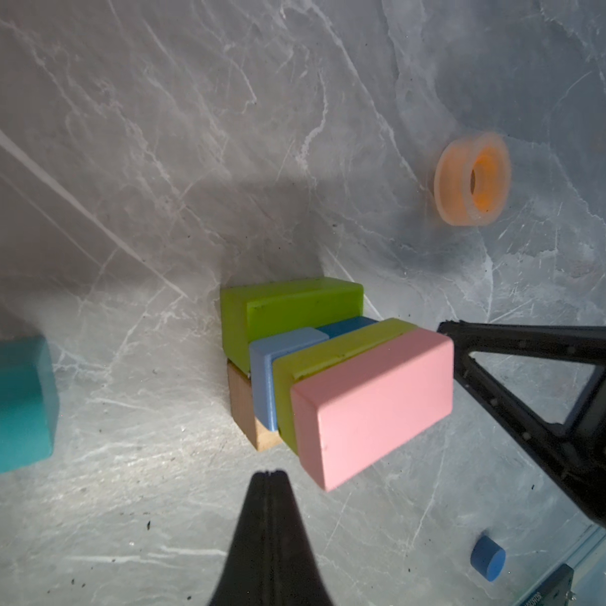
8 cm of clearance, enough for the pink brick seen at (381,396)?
Yes
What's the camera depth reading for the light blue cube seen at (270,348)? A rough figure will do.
13 cm.
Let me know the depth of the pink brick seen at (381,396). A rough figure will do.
Roughly 11 cm from the viewpoint.
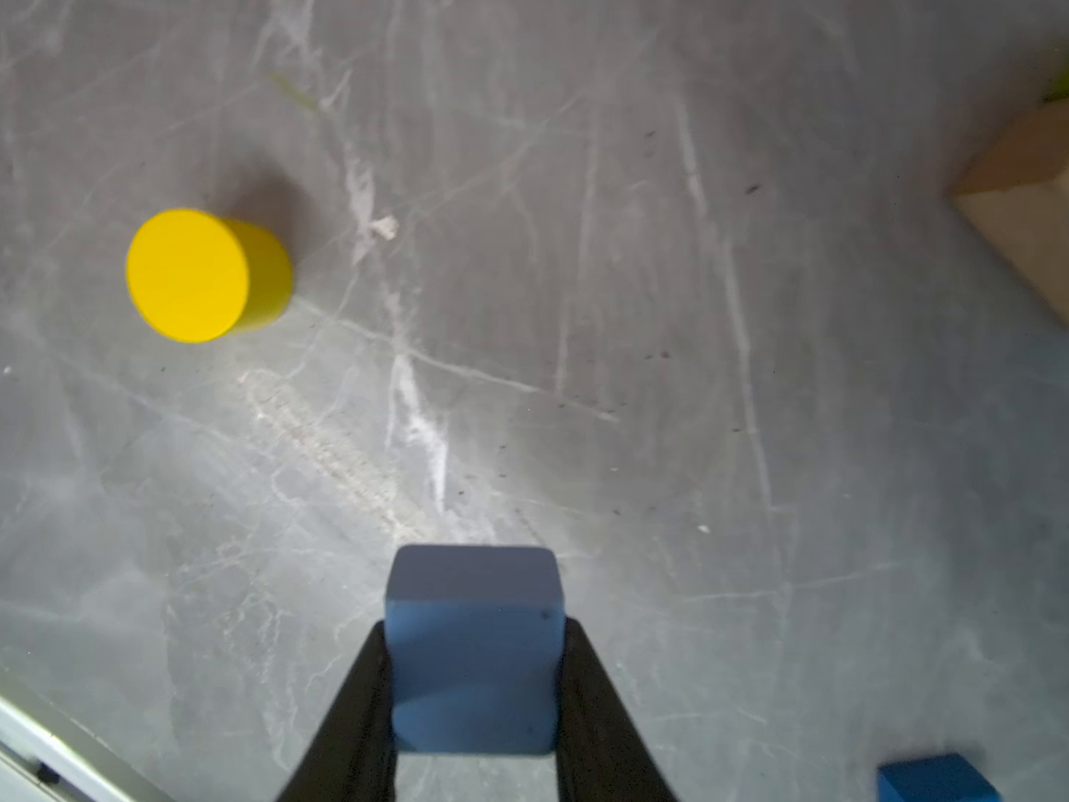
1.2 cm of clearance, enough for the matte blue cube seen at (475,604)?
No
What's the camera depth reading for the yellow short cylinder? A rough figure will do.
12 cm.
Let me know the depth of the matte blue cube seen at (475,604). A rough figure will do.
Roughly 8 cm from the viewpoint.
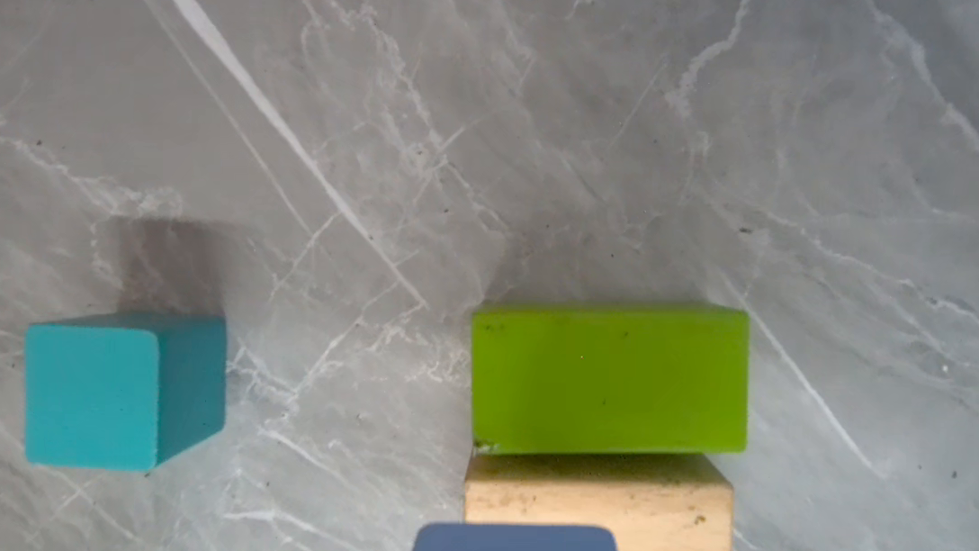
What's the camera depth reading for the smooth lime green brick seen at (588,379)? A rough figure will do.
13 cm.
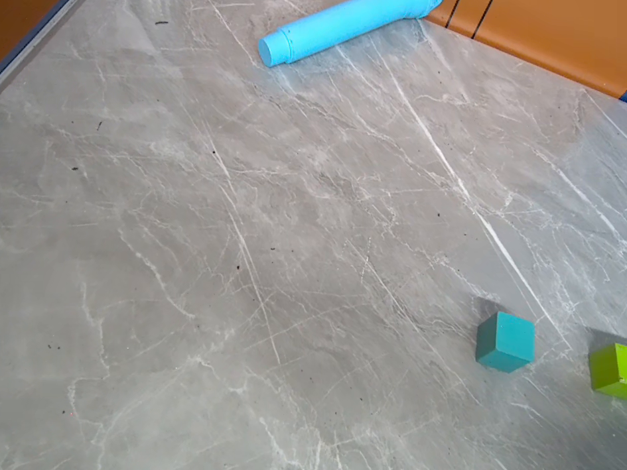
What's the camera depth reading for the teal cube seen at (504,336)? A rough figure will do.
32 cm.
